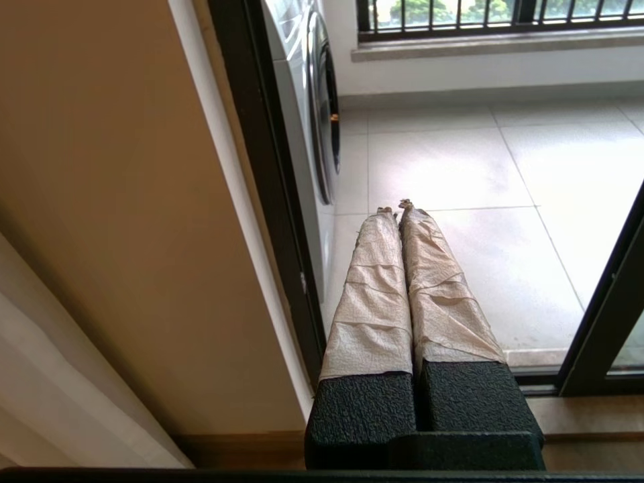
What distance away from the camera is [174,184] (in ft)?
1.726

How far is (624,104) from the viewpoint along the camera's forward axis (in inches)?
78.84

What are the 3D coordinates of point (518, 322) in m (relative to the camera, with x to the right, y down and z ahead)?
(0.553, 0.227, 1.178)

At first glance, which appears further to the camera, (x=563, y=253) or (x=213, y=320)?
(x=563, y=253)

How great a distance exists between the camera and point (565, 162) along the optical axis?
1.715 meters

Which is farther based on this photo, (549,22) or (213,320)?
(549,22)

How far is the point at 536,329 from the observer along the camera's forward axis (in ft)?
3.787

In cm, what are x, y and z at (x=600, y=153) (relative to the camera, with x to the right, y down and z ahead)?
(116.5, -36.8, 172.2)

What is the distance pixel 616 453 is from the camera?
873 millimetres

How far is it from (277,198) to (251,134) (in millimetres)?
103

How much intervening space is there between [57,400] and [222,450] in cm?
49.3

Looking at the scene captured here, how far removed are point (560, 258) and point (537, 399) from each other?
0.538m

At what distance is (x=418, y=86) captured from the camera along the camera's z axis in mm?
2173

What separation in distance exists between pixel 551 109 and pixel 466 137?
49.6 cm

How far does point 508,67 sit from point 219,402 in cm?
197.8

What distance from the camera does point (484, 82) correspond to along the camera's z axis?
82.96 inches

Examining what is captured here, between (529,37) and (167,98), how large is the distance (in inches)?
81.22

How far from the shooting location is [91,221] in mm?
574

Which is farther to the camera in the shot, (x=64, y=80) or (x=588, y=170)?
(x=588, y=170)

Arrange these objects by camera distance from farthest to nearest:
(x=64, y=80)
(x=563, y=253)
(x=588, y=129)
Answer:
(x=588, y=129)
(x=563, y=253)
(x=64, y=80)

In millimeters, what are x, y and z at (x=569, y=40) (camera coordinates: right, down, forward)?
(1148, -934, 1923)

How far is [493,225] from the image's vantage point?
58.78 inches

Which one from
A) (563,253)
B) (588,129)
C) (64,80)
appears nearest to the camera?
(64,80)
